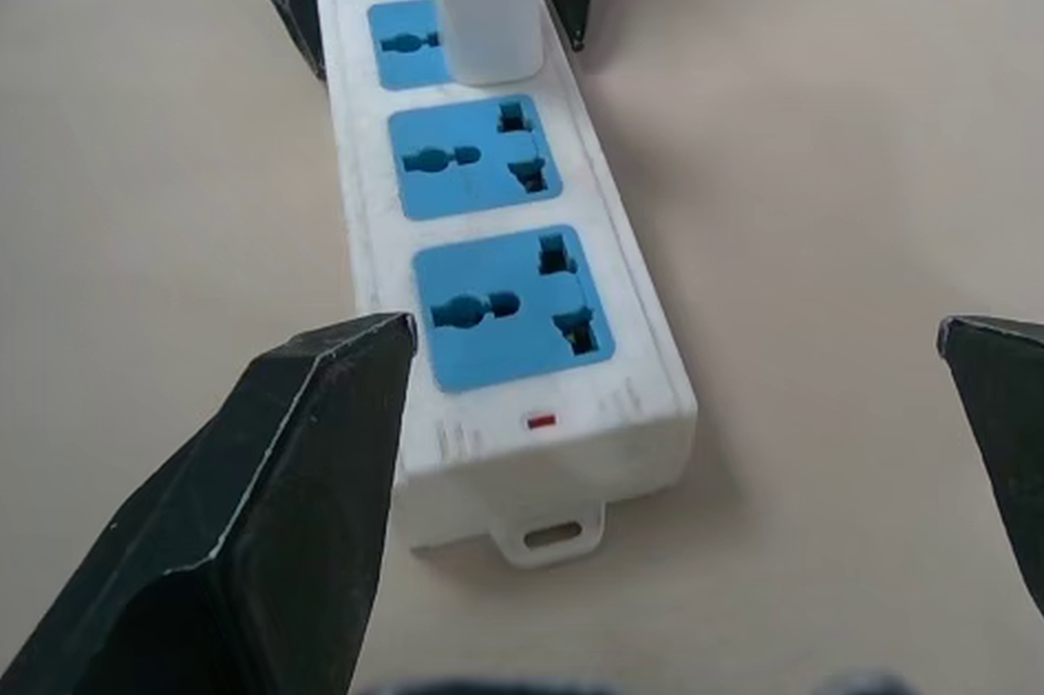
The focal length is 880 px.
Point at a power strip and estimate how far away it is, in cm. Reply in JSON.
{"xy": [548, 407], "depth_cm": 15.7}
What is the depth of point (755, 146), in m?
0.25
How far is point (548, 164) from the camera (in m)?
0.20
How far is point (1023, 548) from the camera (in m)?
0.09
